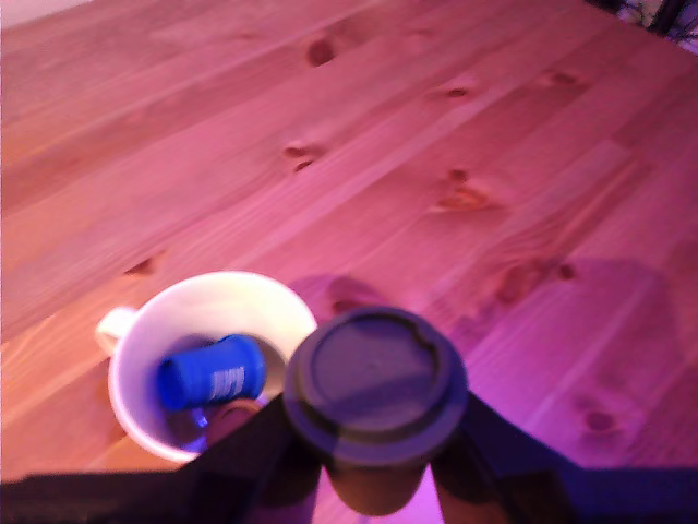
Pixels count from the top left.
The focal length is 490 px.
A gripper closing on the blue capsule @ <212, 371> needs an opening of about three centimetres.
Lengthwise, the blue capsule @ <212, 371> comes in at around five centimetres.
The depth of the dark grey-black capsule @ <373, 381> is nine centimetres.
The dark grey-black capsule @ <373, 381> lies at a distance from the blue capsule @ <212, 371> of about fifteen centimetres.
